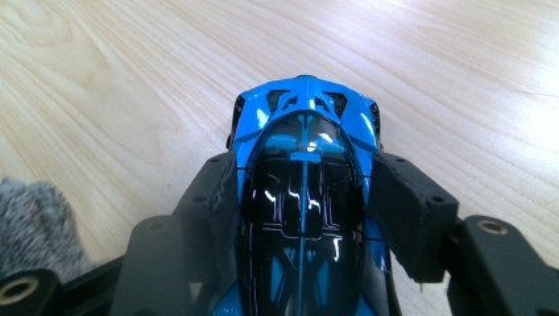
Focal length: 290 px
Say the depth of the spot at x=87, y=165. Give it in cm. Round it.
approx. 15 cm

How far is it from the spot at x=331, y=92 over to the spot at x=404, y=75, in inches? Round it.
approx. 3 in

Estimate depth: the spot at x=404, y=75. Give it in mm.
approx. 173 mm

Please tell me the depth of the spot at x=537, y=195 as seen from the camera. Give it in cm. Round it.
approx. 13 cm

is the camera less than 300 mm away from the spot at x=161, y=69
yes

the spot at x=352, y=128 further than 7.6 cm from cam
yes

